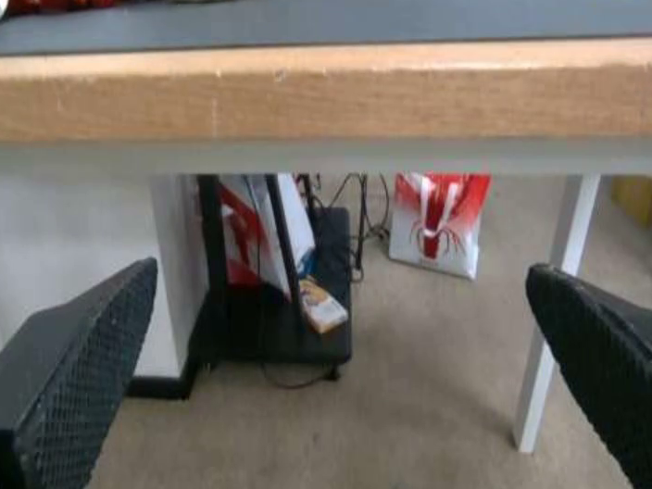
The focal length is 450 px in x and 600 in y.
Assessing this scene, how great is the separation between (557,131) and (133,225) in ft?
3.056

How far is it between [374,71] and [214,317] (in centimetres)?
113.2

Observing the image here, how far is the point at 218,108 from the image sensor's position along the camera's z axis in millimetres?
177

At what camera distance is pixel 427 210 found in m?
1.481

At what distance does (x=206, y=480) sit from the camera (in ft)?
3.110

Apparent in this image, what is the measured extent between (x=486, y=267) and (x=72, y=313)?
1.625m

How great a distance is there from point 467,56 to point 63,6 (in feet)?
1.001

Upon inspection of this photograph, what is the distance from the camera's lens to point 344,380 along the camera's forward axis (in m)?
1.175

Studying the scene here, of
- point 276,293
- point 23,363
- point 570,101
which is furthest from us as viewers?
point 276,293

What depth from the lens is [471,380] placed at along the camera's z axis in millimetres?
1183

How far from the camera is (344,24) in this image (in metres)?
0.254

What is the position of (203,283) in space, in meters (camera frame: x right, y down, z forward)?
(-0.352, 0.086, 1.281)

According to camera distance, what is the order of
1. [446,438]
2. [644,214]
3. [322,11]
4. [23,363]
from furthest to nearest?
[644,214] → [446,438] → [322,11] → [23,363]

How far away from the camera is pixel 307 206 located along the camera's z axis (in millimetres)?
1439

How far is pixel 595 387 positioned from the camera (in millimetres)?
100

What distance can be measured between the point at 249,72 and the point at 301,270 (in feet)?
3.810

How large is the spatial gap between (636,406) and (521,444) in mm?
1037

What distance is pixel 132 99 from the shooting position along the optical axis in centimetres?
17.8

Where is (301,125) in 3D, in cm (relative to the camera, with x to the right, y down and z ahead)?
(-1.0, -3.5, 17.7)

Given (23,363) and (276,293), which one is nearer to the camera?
(23,363)

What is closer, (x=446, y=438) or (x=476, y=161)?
(x=476, y=161)

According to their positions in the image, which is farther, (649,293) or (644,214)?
(644,214)

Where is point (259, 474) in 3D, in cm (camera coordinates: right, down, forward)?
(-14.3, 37.4, 96.3)
